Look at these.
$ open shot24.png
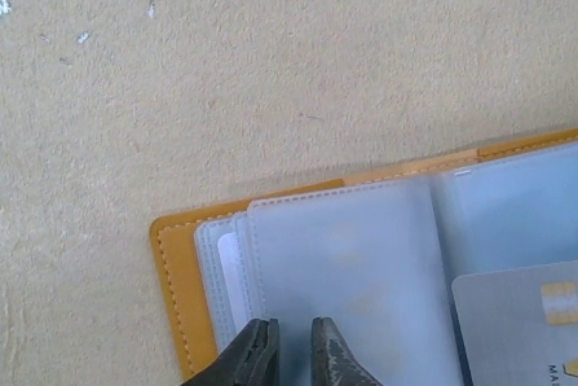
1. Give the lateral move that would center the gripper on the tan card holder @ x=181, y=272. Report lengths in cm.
left: 3.2 centimeters
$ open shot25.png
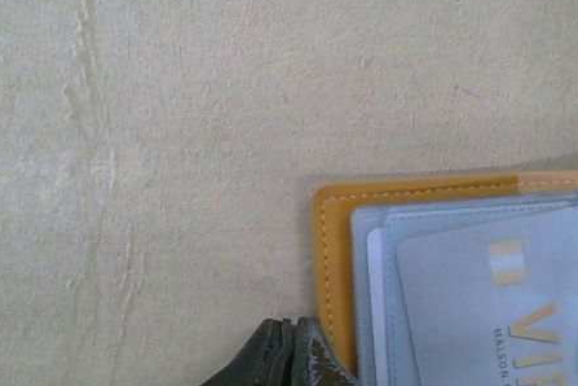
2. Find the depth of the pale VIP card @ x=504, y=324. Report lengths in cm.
14.2 centimeters
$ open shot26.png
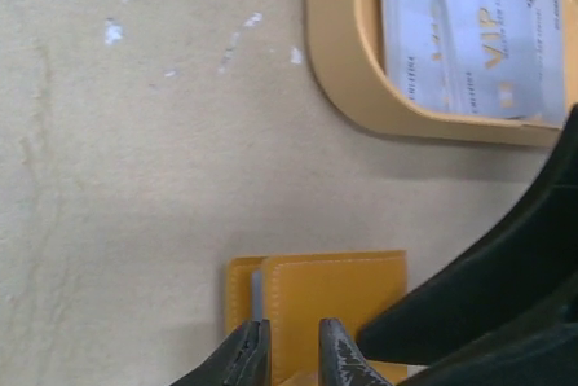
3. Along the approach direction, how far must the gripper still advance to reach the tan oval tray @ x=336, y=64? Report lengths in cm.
10.6 centimeters
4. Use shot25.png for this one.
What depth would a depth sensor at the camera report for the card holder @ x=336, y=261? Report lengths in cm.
14.8 centimeters
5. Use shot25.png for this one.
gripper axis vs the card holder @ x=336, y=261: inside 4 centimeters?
yes
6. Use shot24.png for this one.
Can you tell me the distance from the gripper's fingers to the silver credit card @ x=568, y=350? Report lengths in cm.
7.1 centimeters
